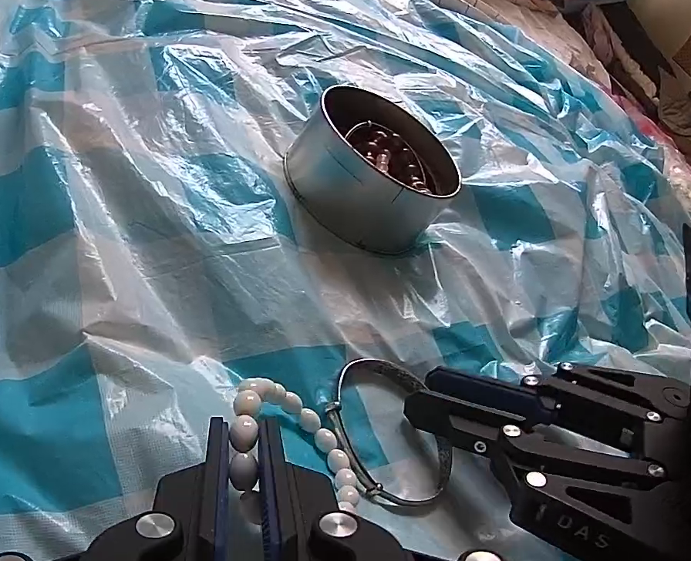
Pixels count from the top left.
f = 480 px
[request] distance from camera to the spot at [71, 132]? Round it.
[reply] approx. 20 centimetres
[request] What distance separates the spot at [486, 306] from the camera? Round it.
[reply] approx. 28 centimetres
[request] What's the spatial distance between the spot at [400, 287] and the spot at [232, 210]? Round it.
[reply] approx. 10 centimetres
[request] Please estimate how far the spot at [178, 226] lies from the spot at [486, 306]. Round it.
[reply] approx. 18 centimetres
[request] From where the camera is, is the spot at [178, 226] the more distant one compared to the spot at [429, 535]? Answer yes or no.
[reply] yes
